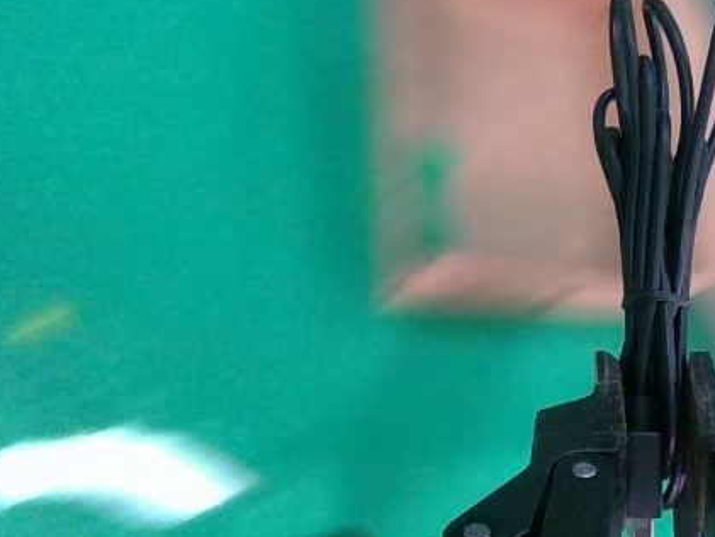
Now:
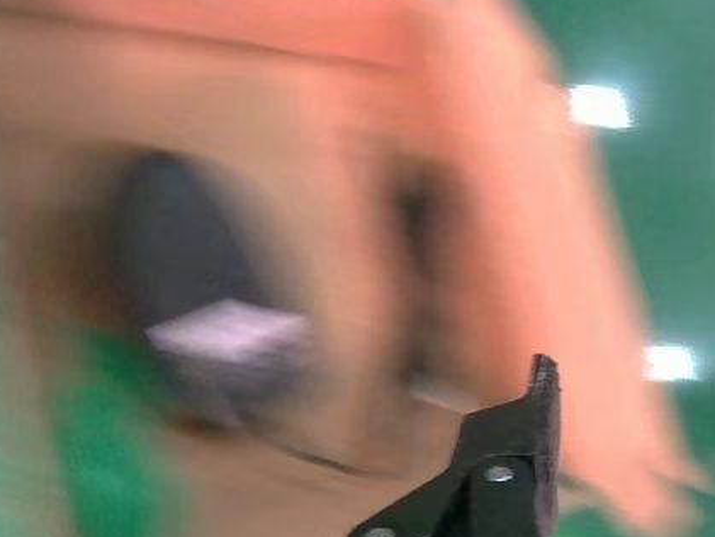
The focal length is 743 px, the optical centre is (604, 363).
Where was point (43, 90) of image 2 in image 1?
[431, 53]
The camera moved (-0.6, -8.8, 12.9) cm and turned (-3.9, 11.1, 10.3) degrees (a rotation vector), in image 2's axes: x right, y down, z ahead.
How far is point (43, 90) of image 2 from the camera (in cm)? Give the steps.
Match in image 1: (431, 53)
Lens distortion: too large to triangulate
Estimated depth ≈ 30.4 cm
